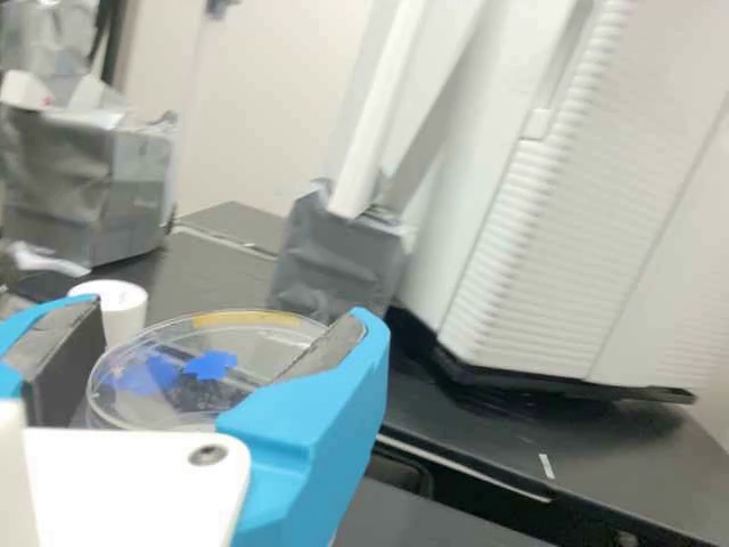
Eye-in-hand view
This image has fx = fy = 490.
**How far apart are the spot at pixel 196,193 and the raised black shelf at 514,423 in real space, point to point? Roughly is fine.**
91 cm

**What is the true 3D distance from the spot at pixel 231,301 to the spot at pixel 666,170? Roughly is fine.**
36 cm

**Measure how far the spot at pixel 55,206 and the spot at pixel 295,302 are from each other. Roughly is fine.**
20 cm

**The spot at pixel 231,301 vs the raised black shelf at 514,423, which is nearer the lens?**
the raised black shelf at 514,423

